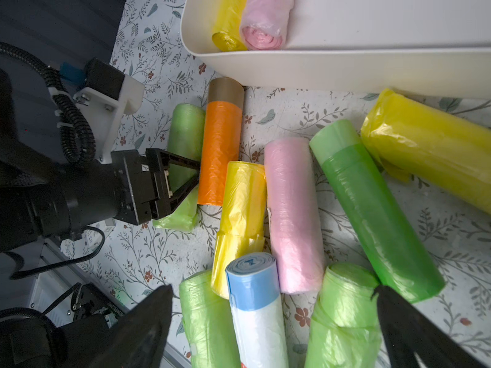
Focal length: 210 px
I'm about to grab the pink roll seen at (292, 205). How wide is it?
0.046 m
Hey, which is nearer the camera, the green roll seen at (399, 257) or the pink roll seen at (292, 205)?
the green roll
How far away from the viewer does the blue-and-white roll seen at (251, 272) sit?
0.174 m
